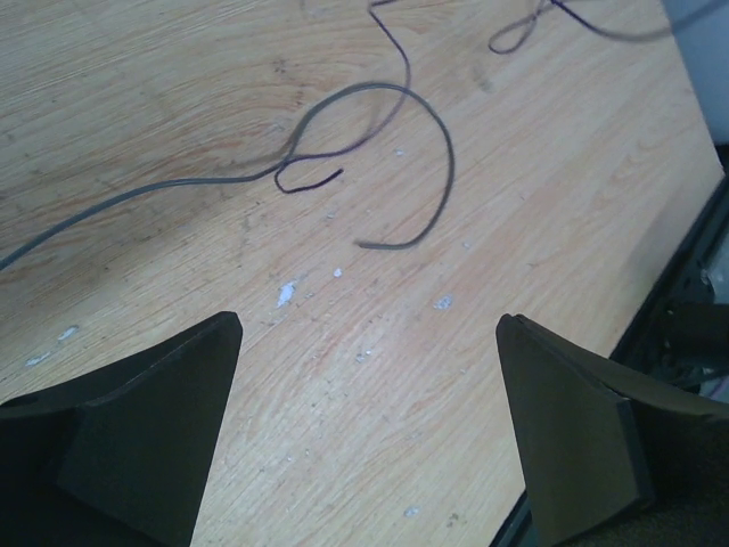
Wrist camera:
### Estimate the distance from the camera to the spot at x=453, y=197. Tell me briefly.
It's about 323 millimeters away.

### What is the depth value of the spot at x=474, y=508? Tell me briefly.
About 325 millimeters.

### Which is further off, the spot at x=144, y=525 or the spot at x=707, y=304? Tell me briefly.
the spot at x=707, y=304

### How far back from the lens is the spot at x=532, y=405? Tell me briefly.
It's 115 millimeters away.

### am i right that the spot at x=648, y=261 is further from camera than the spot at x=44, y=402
yes

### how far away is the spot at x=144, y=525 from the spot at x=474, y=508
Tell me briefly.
Straight line: 293 millimeters.

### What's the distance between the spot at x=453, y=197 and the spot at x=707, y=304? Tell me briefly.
That's roughly 300 millimeters.

